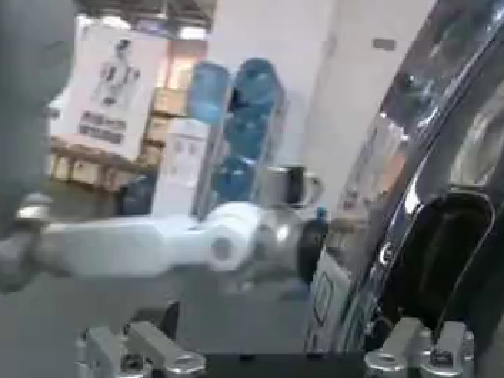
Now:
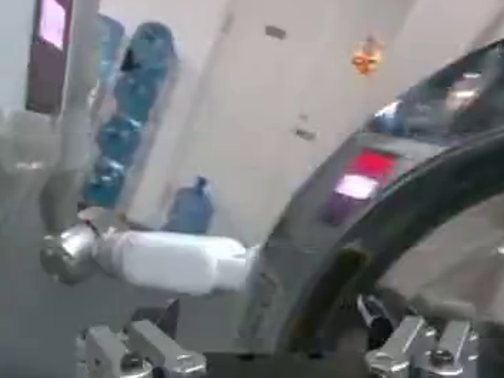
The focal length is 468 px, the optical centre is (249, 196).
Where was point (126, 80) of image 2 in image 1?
[234, 121]
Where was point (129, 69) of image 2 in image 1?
[236, 109]
